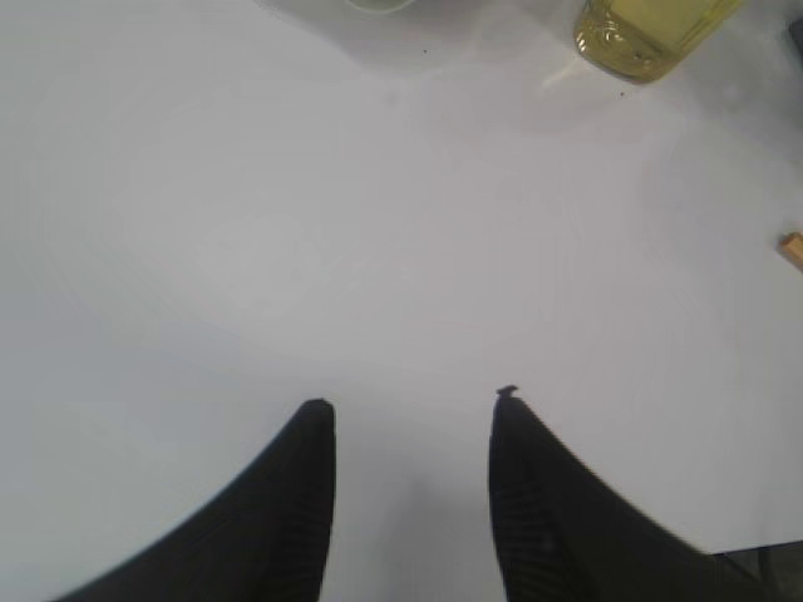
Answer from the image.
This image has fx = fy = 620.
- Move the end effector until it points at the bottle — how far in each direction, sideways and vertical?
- right by 0.122 m; up by 0.074 m
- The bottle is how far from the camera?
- about 0.334 m
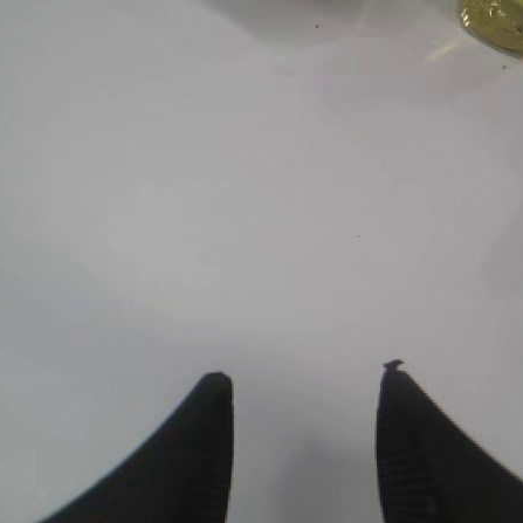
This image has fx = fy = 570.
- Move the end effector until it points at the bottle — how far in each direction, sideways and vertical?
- right by 0.125 m; up by 0.079 m
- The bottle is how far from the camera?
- about 0.334 m
